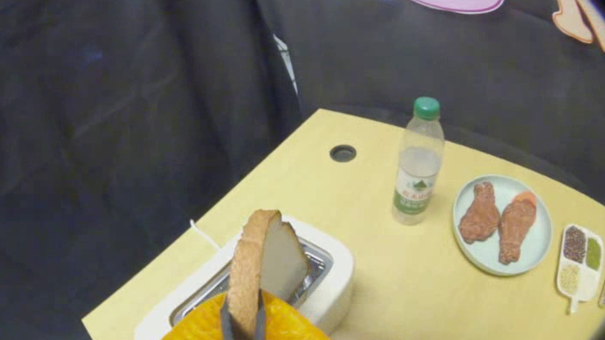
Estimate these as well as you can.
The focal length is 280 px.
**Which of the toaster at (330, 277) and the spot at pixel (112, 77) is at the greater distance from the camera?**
The spot at pixel (112, 77).

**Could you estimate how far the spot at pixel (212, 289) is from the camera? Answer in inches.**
Approx. 8.6 in.

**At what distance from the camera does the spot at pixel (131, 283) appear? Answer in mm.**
Approx. 389 mm.

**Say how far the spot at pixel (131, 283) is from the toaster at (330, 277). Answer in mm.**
Approx. 385 mm.

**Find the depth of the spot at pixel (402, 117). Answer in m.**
Approx. 0.682 m.

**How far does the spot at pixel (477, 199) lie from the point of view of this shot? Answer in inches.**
Approx. 16.3 in.

